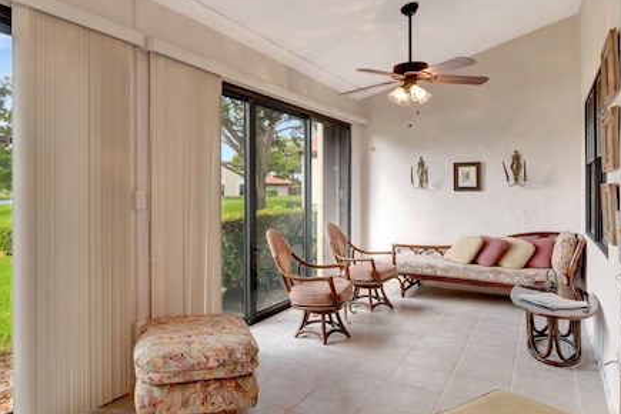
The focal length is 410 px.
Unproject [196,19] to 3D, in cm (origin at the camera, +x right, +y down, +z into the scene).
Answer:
(-93, -152, 315)

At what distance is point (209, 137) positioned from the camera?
3.30 m

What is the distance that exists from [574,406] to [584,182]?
294 centimetres

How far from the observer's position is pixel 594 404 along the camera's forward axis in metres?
2.81

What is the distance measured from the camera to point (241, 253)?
159 inches

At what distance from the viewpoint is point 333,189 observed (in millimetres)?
6033

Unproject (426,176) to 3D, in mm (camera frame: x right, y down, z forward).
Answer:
(1650, -458, 6178)

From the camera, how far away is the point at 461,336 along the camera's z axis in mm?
4049

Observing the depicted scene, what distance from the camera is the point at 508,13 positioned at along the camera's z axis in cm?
469

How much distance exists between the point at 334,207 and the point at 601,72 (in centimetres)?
361

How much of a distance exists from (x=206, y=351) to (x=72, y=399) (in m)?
0.90

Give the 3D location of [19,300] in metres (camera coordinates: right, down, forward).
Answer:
(-1.58, 0.51, 2.03)

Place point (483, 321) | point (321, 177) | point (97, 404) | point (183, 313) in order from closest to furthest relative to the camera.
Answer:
point (97, 404)
point (183, 313)
point (483, 321)
point (321, 177)

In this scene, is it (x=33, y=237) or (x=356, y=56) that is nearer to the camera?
(x=33, y=237)

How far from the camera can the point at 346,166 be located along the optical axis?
622cm

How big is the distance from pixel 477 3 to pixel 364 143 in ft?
8.90

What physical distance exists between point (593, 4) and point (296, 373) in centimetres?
388

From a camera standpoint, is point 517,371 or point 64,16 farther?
point 517,371

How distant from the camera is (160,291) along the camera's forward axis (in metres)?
2.88

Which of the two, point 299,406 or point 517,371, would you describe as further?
point 517,371

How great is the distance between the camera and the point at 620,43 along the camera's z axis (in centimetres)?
231

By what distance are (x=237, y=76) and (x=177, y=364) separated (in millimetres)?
2501

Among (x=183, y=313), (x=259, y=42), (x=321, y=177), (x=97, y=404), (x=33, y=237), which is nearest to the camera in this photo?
(x=33, y=237)
